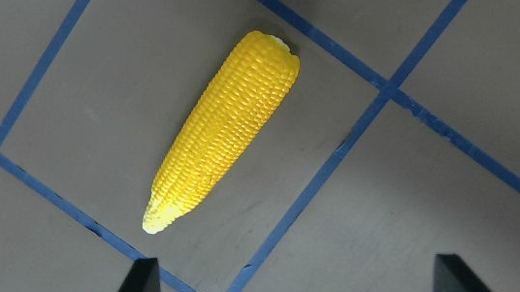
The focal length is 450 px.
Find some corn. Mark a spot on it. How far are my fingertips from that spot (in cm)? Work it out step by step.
Where the fingertips would meet: at (292, 266), depth: about 16.0 cm
Corn: at (258, 74), depth: about 30.8 cm
Forward = object depth - fingertip depth = 30.8 - 16.0 = 14.8 cm
Right of the fingertips: about -1.2 cm
Down from the fingertips: about -7.8 cm
Straight-line distance = sqrt(forward^2 + right^2 + down^2) = sqrt(14.8^2 + (-1.2)^2 + (-7.8)^2) = 16.8 cm
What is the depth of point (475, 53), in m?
0.342
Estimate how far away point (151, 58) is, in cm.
35.9
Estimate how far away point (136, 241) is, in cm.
38.3
